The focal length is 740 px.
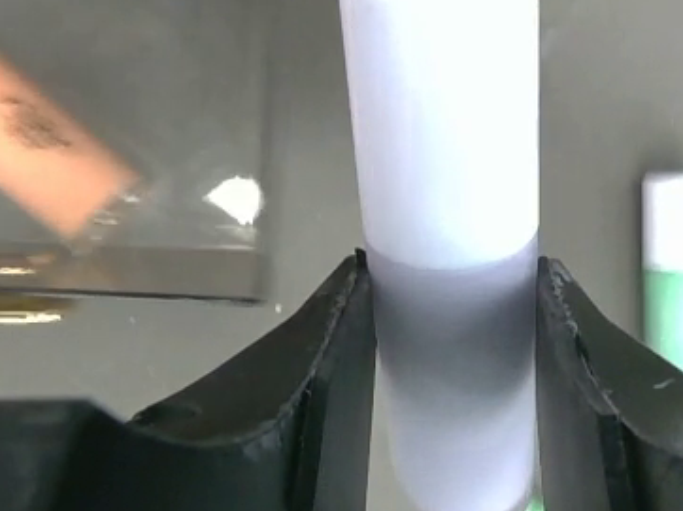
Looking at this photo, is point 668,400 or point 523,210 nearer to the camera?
point 668,400

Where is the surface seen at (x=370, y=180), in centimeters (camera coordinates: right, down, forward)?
(0.5, -1.3, 12.6)

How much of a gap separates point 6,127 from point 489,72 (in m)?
0.186

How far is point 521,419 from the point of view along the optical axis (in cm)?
14.8

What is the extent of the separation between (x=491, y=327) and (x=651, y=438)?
0.242 feet

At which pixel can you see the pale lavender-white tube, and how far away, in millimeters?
(438, 85), 108 millimeters

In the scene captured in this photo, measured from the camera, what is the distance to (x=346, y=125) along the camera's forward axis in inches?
13.91

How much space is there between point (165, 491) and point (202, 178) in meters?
0.312

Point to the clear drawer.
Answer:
(65,236)

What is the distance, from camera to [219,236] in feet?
1.179

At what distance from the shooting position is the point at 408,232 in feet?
0.408

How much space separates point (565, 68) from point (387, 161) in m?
0.269

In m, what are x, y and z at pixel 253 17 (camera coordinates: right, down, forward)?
(-0.041, -0.111, 0.342)

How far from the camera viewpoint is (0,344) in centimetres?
36.3

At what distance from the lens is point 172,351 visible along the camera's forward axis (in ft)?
1.205

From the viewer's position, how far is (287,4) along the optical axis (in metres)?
0.342

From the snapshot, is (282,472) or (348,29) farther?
(348,29)

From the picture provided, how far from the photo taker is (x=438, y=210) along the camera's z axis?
4.70 inches

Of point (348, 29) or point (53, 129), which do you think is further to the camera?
point (53, 129)

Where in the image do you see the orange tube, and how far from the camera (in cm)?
[8, 114], 24.4 cm
